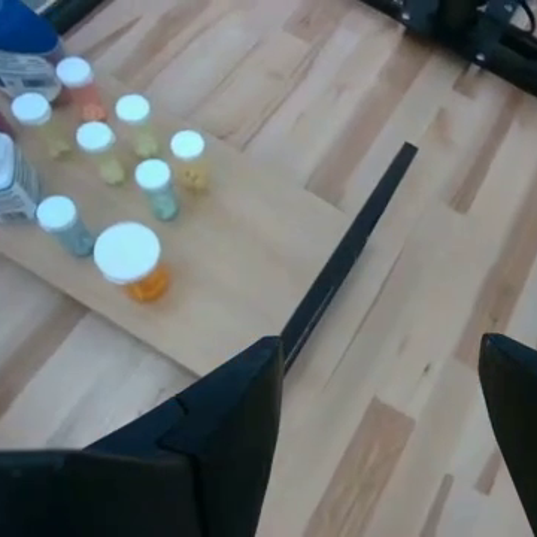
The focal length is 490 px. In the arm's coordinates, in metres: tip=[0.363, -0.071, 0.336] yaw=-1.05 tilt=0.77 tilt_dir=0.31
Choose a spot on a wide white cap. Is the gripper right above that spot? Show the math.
Wide white cap: pixel (129, 243)
Spot straight below the gripper: (272, 447)
Offset right in the picture ≈ -0.118 m
Offset up in the picture ≈ 0.131 m
Picture right, in the arm's axes = (cos(yaw), sin(yaw)) = (cos(-1.05), sin(-1.05)) = (0.498, -0.867)
Picture up, in the arm's axes = (-sin(yaw), cos(yaw)) = (0.867, 0.498)
Move = offset right × picture right + offset up × picture up = -0.118 × (0.498, -0.867) + 0.131 × (0.867, 0.498) = (0.055, 0.168) m
Goal = tip + move = (0.363, -0.071) + (0.055, 0.168) = (0.418, 0.097) m
Length of the move = √(0.055² + 0.168²) = 0.177 m
Lined up (within 0.02 m)? 0.177 ≥ 0.02, so no
